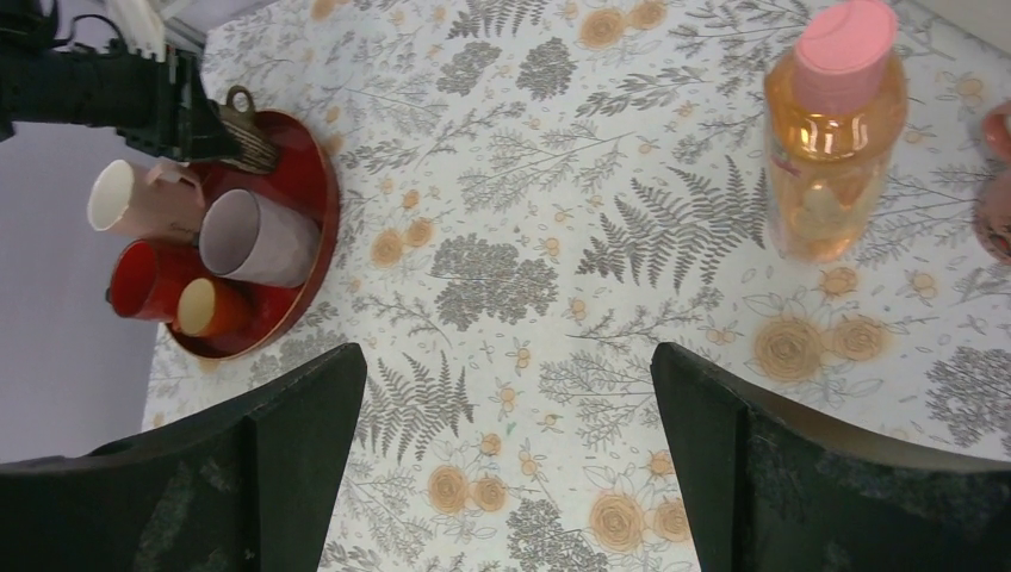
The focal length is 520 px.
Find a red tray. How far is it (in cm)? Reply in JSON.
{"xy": [299, 185], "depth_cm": 59.5}
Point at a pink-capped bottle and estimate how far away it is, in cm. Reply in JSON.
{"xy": [837, 104], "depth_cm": 19.4}
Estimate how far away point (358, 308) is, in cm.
52.5
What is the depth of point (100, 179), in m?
0.57
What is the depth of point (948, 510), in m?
0.05
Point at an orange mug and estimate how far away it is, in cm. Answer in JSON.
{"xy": [216, 312], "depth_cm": 53.9}
